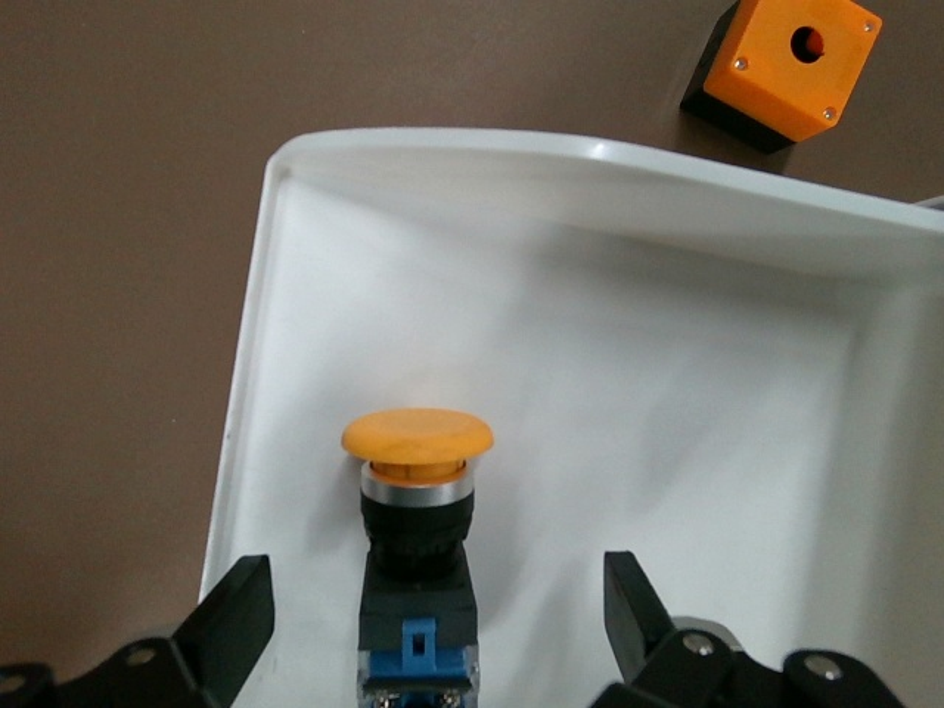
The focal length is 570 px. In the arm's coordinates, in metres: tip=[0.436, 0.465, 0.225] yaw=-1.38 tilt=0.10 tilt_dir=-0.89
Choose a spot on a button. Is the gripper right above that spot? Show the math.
Button: pixel (418, 553)
Spot straight below the gripper: (438, 564)
Error right in the image ~ -0.005 m
Error up in the image ~ 0.012 m
Image right, in the arm's axes = (cos(yaw), sin(yaw)) = (cos(-1.38), sin(-1.38)) = (0.190, -0.982)
Image up, in the arm's axes = (-sin(yaw), cos(yaw)) = (0.982, 0.190)
Move = error right * image right + error up * image up = -0.005 * (0.190, -0.982) + 0.012 * (0.982, 0.190) = (0.011, 0.007) m
New position = tip + move = (0.436, 0.465) + (0.011, 0.007) = (0.447, 0.472) m
Length of the move = sqrt(0.011**2 + 0.007**2) = 0.013 m
Lined up (within 0.02 m)? 0.013 < 0.02, so yes
